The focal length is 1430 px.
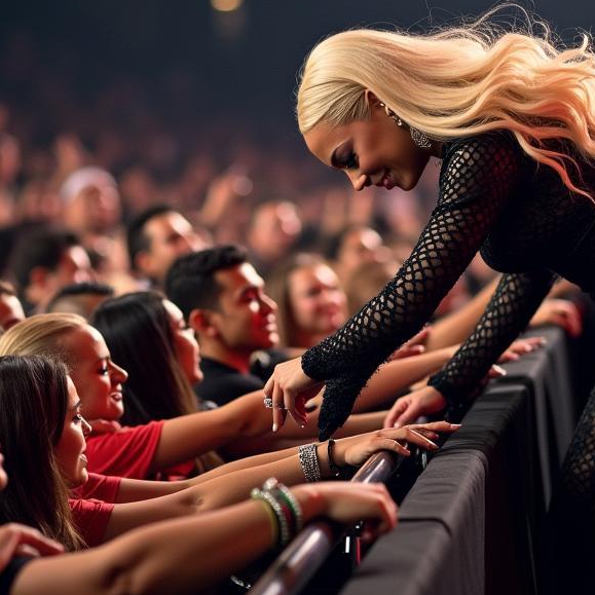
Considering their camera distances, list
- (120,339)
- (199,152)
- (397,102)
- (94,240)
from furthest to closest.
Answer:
(199,152)
(94,240)
(120,339)
(397,102)

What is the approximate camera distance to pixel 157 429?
10.8ft

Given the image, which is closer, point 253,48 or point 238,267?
point 238,267

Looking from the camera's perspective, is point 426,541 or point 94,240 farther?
point 94,240

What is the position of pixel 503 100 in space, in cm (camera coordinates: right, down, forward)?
(37, -36, 257)

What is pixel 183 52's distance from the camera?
689 inches

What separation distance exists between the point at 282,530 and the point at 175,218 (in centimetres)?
415

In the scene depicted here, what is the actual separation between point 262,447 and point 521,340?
0.92 m

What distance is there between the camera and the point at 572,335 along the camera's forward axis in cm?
535

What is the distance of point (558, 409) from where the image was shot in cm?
414

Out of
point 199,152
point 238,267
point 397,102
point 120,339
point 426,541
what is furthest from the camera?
point 199,152

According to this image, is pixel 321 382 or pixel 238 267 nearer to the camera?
pixel 321 382

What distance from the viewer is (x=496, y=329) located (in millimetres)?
3110

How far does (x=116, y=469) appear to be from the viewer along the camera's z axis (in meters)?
3.26

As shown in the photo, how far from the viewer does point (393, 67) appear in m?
2.63

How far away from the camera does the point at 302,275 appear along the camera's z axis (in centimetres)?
507

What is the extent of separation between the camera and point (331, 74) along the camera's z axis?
2.69 m

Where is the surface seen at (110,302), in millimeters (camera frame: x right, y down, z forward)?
(-489, 14, 3742)

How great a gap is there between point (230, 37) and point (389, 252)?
10747 mm

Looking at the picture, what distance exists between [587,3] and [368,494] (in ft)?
46.1

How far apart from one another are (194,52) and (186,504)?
15.3m

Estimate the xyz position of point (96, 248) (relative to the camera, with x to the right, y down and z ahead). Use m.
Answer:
(-1.06, -0.26, 7.51)

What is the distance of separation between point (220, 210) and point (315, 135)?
6.53 m
